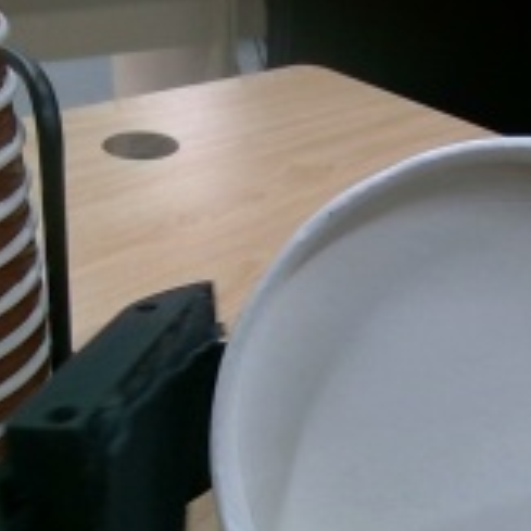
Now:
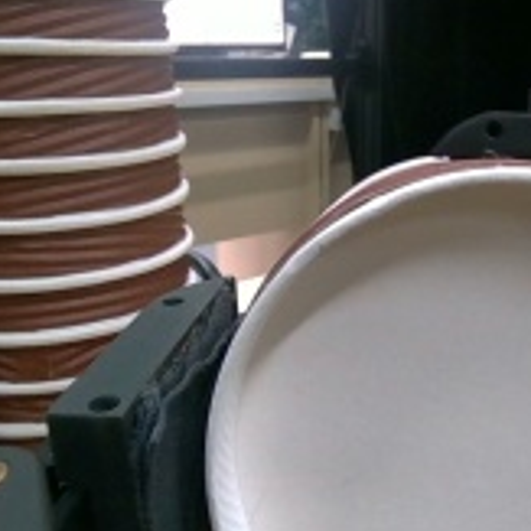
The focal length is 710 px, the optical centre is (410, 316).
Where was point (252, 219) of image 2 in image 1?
[148, 32]
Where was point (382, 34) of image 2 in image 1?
out of view
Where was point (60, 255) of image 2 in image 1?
out of view
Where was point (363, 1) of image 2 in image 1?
out of view
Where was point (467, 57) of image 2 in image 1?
out of view
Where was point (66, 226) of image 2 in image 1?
out of view
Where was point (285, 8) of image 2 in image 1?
out of view
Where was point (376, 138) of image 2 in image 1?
out of view
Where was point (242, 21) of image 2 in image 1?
out of view
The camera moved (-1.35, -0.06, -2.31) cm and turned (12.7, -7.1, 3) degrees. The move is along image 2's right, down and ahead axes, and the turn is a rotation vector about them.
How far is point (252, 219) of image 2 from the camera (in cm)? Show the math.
Same point in image 1: (148, 32)
Lens distortion: small
Without the rotation = (148, 32) rotated by (-12.7, 7.1, -3) degrees = (247, 219)
Shift in x = 247 − 252 = -5 px, too small to triangulate
Depth by eye ≈ 196.1 cm
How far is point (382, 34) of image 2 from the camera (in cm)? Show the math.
Same point in image 1: out of view, so can't triangulate
Depth by eye ≈ 156.0 cm
